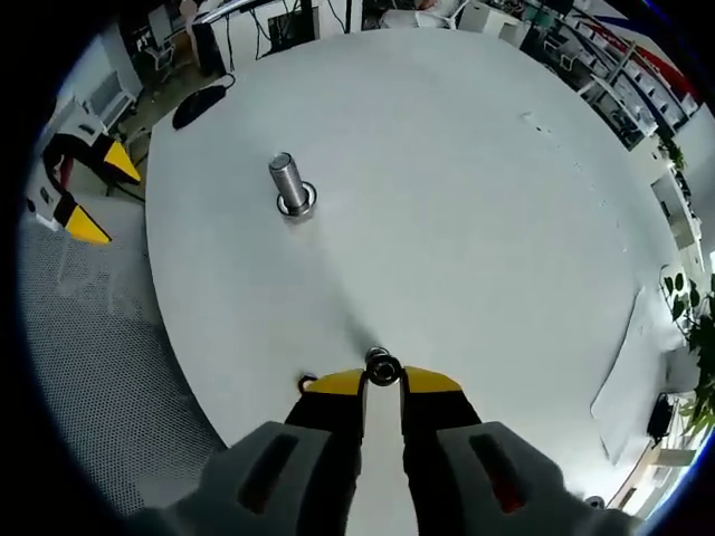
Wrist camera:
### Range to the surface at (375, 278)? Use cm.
19.3 centimeters

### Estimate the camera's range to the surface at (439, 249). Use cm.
20.4 centimeters

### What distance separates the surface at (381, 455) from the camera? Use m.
0.149 meters

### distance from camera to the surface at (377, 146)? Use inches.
9.3 inches

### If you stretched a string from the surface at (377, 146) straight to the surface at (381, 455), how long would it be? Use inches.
11.8 inches

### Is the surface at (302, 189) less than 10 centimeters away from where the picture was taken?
no

